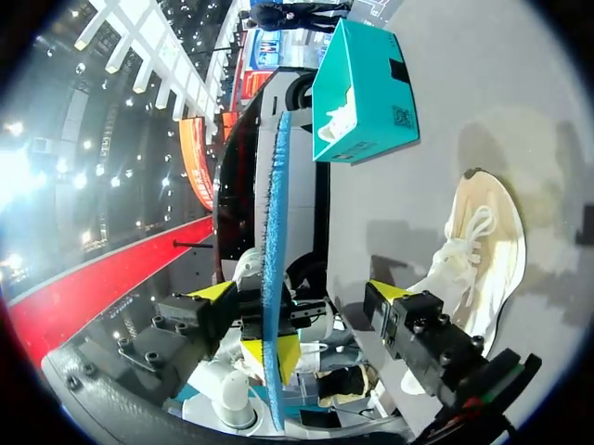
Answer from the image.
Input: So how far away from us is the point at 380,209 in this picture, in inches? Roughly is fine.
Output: 19 inches.
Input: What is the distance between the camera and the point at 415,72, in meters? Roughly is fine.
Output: 0.27 meters.
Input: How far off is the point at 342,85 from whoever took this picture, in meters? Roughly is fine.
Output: 0.58 meters.
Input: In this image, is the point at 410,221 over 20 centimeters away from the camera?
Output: Yes.
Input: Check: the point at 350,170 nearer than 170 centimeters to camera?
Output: Yes.
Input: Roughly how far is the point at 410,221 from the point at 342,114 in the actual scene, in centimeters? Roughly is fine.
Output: 29 centimeters.
